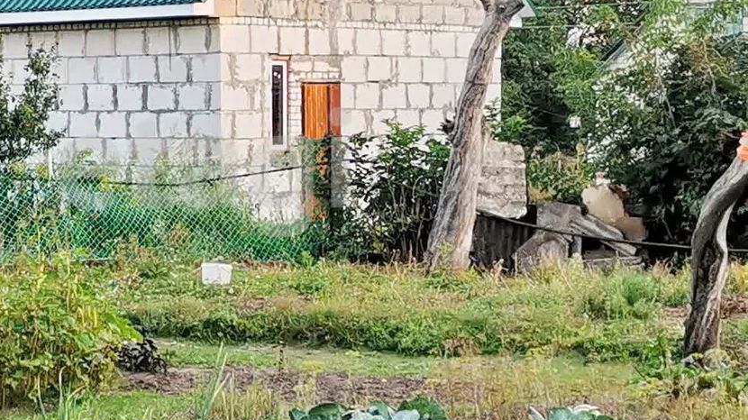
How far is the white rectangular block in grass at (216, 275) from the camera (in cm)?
1871.9
